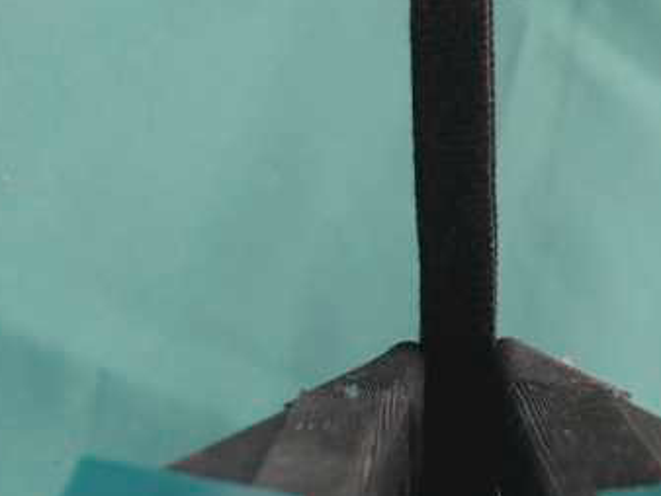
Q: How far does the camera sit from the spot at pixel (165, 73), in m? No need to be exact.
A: 0.49 m or so.
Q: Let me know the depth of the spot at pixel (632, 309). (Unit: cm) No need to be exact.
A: It's 53 cm away.
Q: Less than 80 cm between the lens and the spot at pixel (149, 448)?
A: yes
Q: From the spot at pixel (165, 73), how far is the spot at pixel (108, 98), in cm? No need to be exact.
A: Best guess: 3 cm.
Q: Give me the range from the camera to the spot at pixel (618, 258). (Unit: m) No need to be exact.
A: I'd estimate 0.54 m.
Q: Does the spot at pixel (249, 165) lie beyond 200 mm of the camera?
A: yes
